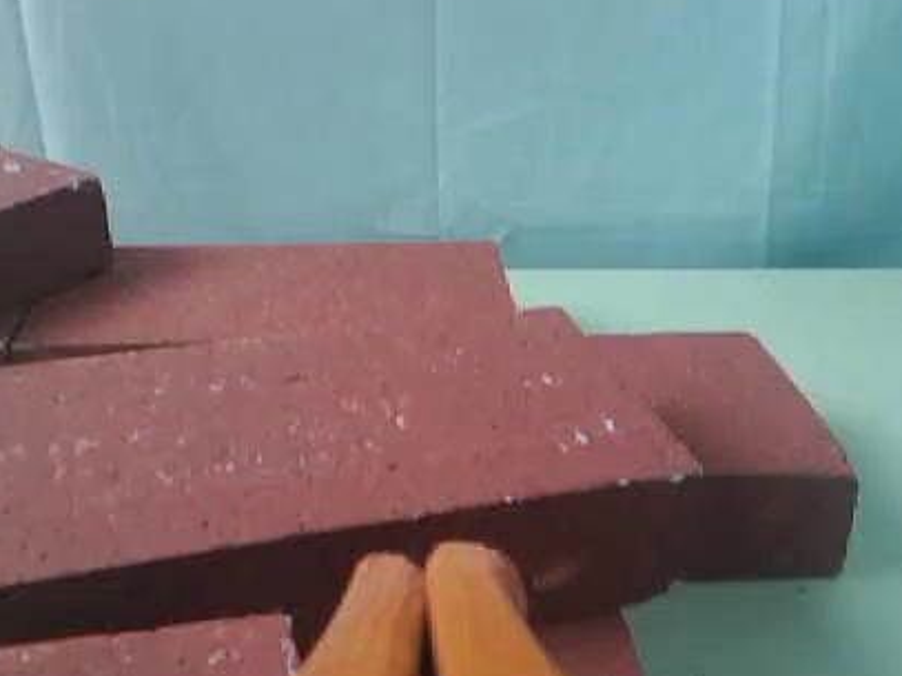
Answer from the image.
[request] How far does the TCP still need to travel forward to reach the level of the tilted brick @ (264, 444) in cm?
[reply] 21.0 centimeters from the fingertips.
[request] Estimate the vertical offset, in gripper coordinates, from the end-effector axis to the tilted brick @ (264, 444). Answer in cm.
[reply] Shift 7.6 centimeters down.
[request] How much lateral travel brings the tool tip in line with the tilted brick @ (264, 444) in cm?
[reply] Roughly 5.1 centimeters left.
